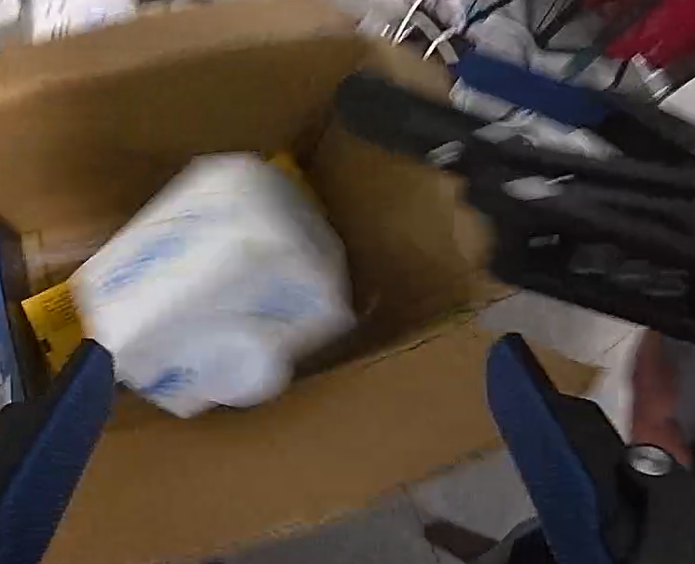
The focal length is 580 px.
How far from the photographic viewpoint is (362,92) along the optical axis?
5.55 inches

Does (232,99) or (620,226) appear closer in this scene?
(620,226)

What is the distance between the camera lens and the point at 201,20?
0.903 ft

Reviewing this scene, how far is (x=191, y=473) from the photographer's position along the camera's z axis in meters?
0.200

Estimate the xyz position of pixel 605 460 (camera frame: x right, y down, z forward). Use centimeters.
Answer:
(3.8, 2.7, 7.6)

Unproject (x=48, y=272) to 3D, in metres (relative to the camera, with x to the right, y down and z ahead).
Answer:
(-0.215, -0.001, 0.377)

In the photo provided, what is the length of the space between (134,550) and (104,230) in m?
0.291

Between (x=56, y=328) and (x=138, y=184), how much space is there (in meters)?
0.114

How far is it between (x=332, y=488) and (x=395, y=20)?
87.0 centimetres

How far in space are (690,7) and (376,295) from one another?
742 mm

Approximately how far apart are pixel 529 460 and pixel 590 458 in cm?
1.5

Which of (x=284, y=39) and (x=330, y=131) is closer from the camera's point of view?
(x=284, y=39)

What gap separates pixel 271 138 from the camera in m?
0.370

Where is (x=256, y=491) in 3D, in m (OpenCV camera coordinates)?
(-0.029, 0.071, 0.182)

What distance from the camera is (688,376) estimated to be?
0.485ft

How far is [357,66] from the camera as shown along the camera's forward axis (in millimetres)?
310

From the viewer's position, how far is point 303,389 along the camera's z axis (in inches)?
10.02

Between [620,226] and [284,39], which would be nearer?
[620,226]

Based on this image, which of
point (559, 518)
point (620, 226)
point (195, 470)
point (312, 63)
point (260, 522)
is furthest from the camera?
point (312, 63)

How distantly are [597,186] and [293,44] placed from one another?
0.709 feet

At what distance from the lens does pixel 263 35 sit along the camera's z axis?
0.267m

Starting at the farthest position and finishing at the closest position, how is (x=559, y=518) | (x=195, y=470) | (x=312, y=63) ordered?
(x=312, y=63), (x=195, y=470), (x=559, y=518)

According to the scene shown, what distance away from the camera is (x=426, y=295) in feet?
1.037
